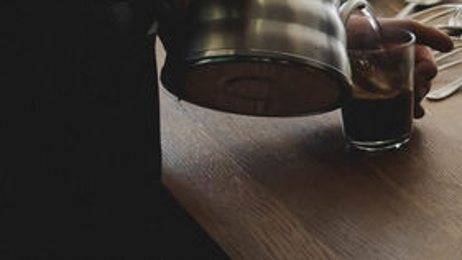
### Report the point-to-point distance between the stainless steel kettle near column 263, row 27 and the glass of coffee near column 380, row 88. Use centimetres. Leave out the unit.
20

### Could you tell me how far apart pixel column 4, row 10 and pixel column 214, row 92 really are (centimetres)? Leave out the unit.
22

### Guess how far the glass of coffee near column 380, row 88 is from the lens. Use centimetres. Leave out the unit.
125

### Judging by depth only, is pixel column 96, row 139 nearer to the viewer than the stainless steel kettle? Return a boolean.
False

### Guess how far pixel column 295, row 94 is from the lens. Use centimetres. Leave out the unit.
112

